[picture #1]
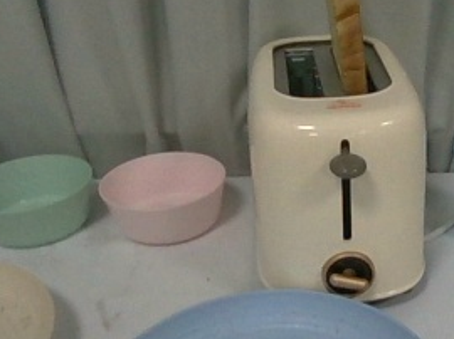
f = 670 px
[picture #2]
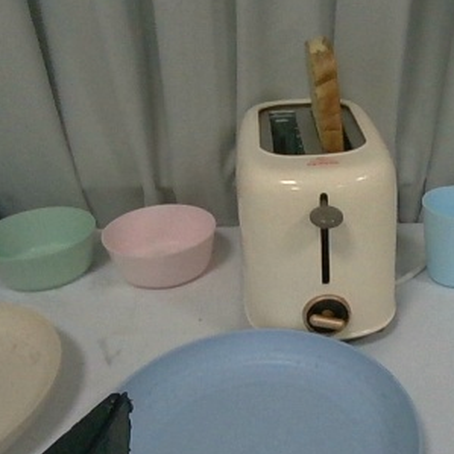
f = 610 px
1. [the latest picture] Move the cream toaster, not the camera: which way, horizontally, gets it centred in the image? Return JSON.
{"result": "left"}
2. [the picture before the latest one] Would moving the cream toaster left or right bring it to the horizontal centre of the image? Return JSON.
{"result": "left"}
